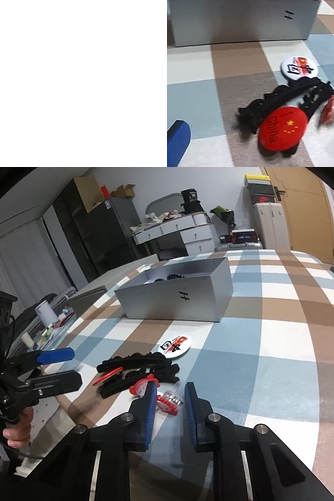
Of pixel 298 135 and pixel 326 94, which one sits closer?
pixel 298 135

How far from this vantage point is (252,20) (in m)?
0.205

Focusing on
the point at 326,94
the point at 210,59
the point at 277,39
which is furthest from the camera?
the point at 277,39

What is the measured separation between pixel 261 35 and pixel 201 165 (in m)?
0.165

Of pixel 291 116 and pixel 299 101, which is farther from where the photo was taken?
pixel 299 101

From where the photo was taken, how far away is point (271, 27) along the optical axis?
21.9 centimetres

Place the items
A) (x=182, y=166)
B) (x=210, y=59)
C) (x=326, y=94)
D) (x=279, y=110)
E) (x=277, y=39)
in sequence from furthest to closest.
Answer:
1. (x=277, y=39)
2. (x=210, y=59)
3. (x=326, y=94)
4. (x=279, y=110)
5. (x=182, y=166)

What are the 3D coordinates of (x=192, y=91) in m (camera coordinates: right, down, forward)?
(-0.057, 0.008, 0.175)

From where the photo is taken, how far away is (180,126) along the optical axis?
10.4 centimetres

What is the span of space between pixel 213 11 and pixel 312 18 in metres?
0.126

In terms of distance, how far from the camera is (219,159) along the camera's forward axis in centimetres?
13.6

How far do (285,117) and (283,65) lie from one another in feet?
0.250

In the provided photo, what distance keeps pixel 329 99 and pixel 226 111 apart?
9.9 cm

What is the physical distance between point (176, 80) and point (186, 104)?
3.2cm

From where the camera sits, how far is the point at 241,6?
7.41 inches

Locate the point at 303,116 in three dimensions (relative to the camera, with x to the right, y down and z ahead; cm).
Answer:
(4.2, 2.7, 14.0)

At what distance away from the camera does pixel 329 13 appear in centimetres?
31.8

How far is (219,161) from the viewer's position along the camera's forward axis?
0.135m

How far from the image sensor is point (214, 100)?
0.561 feet

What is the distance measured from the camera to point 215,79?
0.187 meters

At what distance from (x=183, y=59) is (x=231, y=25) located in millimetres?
68

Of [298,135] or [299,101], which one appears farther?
[299,101]

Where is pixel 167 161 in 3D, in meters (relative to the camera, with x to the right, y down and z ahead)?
(-0.043, 0.041, 0.082)
